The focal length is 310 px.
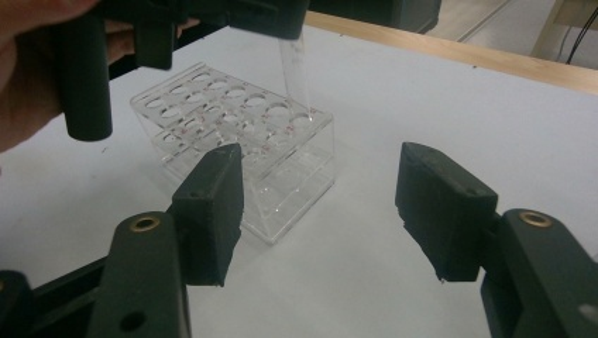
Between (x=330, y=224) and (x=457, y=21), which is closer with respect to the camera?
(x=330, y=224)

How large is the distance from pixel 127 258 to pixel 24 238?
280 millimetres

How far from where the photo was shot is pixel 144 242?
2.53 inches

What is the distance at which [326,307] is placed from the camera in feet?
0.64

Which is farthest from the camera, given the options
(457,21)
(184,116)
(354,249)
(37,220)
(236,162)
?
(457,21)

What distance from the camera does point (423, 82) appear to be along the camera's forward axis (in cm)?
36.2

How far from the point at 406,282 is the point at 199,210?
0.17 meters

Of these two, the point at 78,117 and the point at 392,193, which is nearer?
the point at 78,117

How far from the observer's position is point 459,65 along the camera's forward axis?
381 millimetres

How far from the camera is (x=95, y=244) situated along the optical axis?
24.5 centimetres

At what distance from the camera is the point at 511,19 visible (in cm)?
208.3

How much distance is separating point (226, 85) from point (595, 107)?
0.36 metres

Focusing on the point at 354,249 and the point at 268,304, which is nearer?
the point at 268,304

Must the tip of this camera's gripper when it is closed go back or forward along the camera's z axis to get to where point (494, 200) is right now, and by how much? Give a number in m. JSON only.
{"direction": "back", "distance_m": 0.040}

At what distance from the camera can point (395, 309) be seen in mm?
189

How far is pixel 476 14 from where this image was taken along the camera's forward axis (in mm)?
2169

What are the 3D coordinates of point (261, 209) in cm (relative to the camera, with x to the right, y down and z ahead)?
(-2.5, 2.7, 20.4)

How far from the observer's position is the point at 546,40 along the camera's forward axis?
4.158 ft

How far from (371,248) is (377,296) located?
3.5cm

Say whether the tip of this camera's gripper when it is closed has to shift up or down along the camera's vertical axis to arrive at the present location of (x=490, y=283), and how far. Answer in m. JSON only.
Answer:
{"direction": "down", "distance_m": 0.021}

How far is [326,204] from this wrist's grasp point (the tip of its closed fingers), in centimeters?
14.2

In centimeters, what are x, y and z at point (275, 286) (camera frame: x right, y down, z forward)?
(-1.6, 8.0, 20.7)

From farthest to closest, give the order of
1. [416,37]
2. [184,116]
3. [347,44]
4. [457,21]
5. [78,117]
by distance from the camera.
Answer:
[457,21] > [416,37] > [347,44] > [184,116] > [78,117]

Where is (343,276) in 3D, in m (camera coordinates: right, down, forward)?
(0.030, 0.073, 0.208)

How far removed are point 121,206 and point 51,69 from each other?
0.13m

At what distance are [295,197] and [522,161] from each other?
20.0cm

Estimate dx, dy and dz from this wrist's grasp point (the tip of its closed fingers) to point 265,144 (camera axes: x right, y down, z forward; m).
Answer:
(-0.031, -0.023, 0.092)
